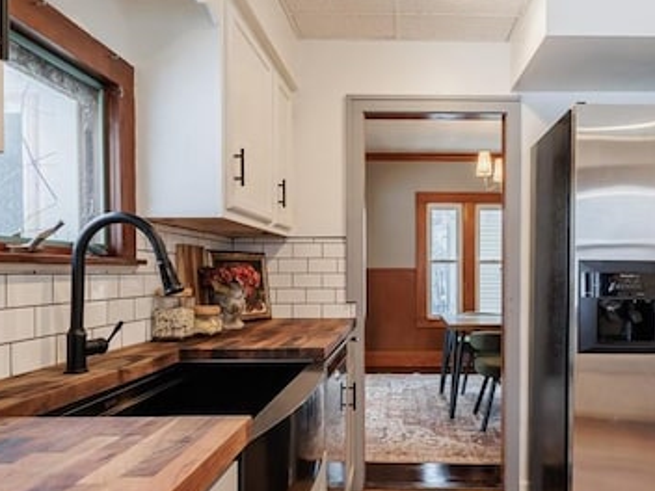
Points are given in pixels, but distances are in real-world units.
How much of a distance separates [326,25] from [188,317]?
1599 mm

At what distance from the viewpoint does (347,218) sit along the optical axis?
3050mm

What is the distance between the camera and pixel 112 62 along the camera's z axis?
2.02 m

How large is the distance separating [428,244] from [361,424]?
3836 mm

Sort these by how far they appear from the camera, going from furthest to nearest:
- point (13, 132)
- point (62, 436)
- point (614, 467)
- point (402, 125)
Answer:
point (402, 125) → point (614, 467) → point (13, 132) → point (62, 436)

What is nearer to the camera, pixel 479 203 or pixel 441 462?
pixel 441 462

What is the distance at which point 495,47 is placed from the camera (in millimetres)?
2968

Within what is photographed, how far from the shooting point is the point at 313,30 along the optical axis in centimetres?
302

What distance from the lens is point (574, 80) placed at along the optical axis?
8.93 ft

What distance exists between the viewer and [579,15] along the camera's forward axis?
2.23 meters

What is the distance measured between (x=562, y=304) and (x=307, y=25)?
180cm

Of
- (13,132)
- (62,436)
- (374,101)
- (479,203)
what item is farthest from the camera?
(479,203)

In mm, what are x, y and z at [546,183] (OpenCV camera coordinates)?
(1007, -287, 2584)

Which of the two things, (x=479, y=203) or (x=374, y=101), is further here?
(x=479, y=203)

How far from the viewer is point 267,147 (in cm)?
251

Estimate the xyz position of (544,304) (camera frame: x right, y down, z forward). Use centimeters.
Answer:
(101, 27, 258)

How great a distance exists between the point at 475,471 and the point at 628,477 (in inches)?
49.4

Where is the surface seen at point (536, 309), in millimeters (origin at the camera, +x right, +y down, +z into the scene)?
(1034, 315, 2739)

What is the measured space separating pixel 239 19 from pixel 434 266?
472 cm

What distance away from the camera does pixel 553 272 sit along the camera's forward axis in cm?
239

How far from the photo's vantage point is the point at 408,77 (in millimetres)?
3041

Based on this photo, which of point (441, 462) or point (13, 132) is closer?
point (13, 132)

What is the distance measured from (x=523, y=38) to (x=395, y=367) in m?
4.45
